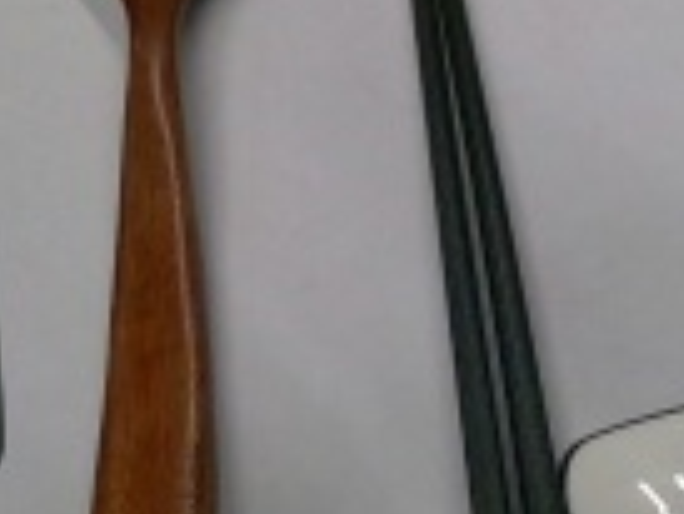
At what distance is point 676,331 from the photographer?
0.511 feet

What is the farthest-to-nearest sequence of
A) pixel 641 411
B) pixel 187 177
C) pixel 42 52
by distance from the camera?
pixel 42 52
pixel 187 177
pixel 641 411

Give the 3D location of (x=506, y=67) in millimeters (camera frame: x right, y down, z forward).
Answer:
(30, -34, 192)

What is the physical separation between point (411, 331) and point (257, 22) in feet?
0.253

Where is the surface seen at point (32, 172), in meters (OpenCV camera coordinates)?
(-0.054, -0.015, 0.193)

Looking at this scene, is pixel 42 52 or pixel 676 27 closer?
pixel 676 27

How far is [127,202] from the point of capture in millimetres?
176

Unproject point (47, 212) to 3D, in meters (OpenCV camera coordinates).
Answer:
(-0.049, -0.008, 0.186)

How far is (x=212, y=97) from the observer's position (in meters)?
0.198

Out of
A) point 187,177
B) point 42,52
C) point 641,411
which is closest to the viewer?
point 641,411

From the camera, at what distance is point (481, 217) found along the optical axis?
6.72 inches

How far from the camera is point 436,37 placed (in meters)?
0.195

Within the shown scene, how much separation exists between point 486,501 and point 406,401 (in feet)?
0.064

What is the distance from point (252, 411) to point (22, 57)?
94mm

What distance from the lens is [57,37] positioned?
214 mm

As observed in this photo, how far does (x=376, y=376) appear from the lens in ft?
0.522

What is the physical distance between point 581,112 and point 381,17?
0.045 meters

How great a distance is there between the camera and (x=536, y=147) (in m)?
0.180

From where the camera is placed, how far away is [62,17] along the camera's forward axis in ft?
0.712

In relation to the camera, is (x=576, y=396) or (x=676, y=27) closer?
(x=576, y=396)

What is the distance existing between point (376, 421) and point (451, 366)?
0.014 m

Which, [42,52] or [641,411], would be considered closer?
[641,411]

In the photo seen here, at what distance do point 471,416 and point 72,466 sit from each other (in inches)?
2.22
